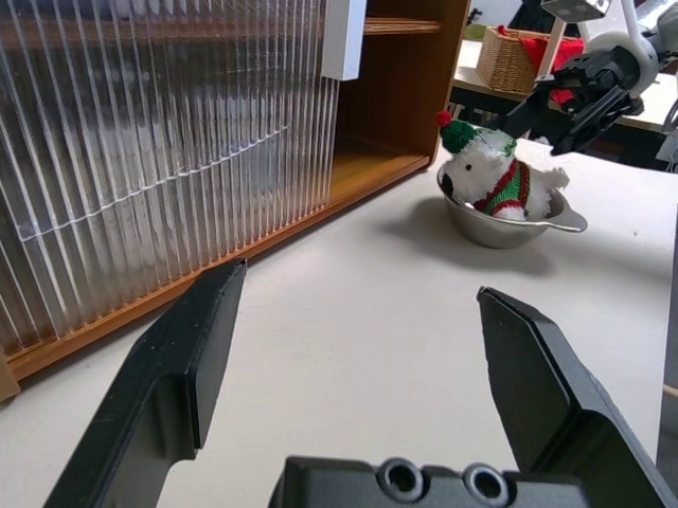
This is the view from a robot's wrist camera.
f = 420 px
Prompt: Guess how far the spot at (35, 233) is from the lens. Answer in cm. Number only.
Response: 19.0

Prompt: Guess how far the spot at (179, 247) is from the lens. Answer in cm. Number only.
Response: 26.0

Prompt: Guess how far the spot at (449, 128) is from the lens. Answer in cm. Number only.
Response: 37.4

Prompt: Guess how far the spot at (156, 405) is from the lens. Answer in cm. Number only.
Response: 6.5

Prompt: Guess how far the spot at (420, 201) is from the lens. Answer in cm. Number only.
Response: 44.7

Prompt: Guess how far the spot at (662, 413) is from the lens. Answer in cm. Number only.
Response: 24.1

